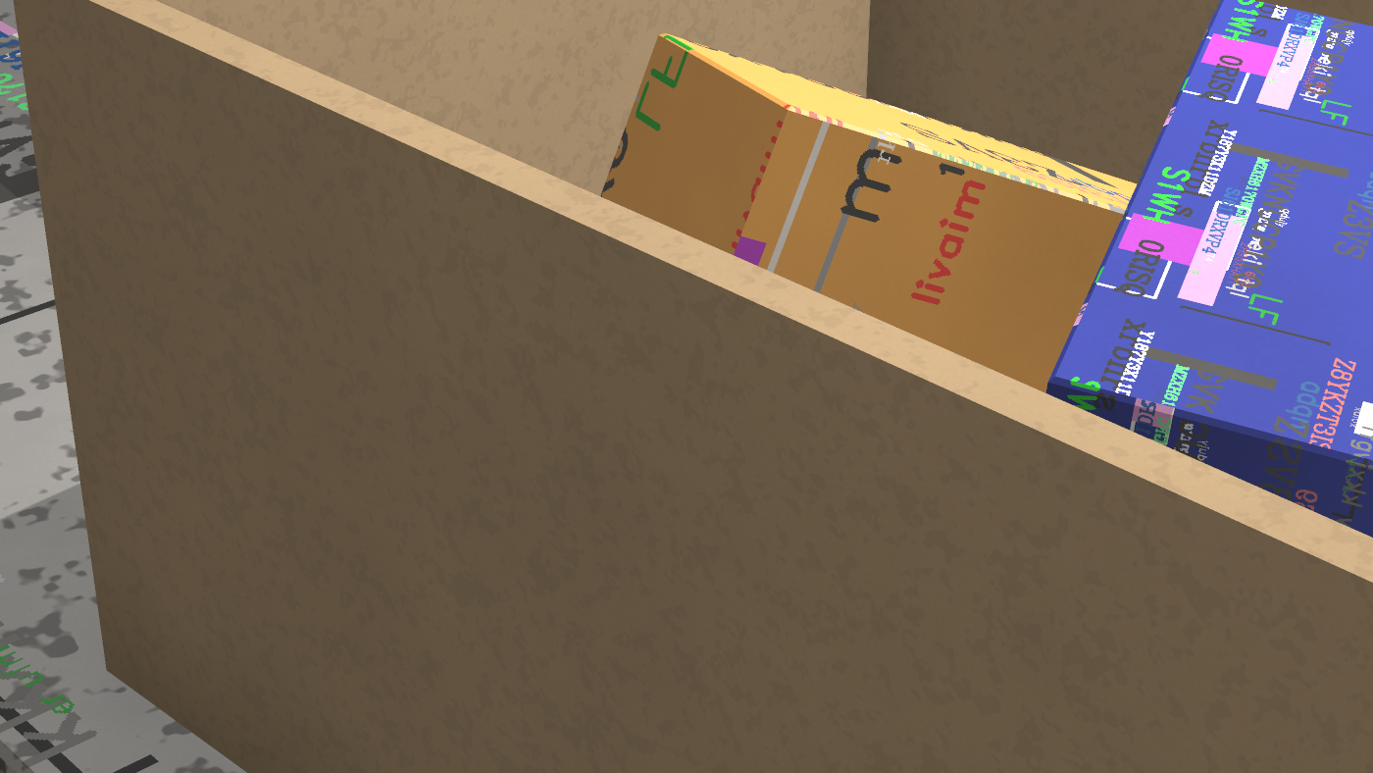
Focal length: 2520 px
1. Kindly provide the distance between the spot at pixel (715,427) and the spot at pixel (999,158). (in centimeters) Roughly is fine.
15
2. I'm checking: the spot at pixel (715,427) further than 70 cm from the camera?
No
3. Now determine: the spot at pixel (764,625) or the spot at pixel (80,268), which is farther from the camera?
spot at pixel (80,268)
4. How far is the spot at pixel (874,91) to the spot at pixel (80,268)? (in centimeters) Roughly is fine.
25
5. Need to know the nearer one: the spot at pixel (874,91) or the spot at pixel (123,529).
spot at pixel (123,529)
